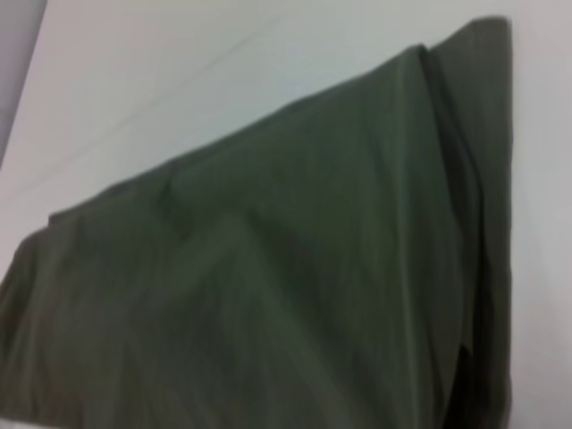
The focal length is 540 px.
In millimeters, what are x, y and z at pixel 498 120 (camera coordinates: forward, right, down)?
(249, 94, -44)

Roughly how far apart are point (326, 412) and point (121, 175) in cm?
37.1

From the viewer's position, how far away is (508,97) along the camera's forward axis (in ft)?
0.826

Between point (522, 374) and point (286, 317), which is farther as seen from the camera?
point (286, 317)

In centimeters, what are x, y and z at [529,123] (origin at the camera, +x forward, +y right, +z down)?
(24.4, 10.7, -4.1)

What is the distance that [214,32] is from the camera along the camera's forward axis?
1.641ft

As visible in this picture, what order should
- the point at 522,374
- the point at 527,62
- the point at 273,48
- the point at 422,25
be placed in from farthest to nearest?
the point at 273,48
the point at 422,25
the point at 527,62
the point at 522,374

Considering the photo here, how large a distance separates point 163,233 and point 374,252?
20.3 centimetres

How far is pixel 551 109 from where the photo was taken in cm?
23.9

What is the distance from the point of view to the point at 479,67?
262 mm

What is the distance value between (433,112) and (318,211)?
0.083m

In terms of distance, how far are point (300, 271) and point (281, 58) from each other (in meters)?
0.184

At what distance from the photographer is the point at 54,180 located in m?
0.693

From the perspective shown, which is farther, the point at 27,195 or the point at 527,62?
the point at 27,195

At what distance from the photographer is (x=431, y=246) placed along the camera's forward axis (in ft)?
0.800

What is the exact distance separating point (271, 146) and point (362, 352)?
0.501ft

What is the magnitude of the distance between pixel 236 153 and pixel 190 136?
4.33 inches

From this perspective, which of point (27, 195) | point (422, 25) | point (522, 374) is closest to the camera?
point (522, 374)

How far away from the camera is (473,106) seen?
258mm

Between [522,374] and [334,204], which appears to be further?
[334,204]

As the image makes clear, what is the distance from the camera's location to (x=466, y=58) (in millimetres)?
268

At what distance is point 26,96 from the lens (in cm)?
93.3

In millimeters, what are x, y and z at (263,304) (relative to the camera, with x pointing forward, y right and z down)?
(310, -16, 51)
